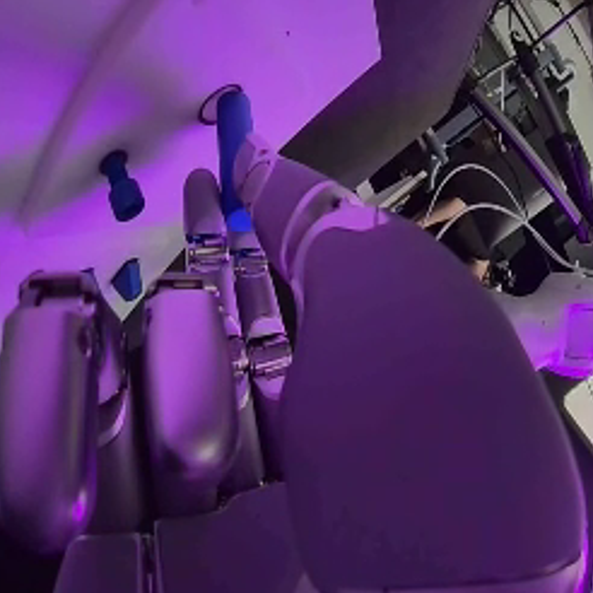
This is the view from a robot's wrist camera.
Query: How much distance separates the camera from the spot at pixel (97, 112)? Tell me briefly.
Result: Approximately 4 inches.
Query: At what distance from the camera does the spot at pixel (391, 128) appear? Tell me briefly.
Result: About 15 inches.
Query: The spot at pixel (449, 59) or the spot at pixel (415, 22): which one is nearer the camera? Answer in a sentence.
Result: The spot at pixel (415, 22) is closer.
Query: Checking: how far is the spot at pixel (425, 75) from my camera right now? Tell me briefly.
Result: Close to 11 inches.
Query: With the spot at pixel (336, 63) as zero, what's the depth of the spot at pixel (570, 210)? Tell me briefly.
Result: Around 12 inches, I think.
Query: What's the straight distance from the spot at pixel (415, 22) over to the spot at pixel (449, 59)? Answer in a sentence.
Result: It comes to 5 inches.
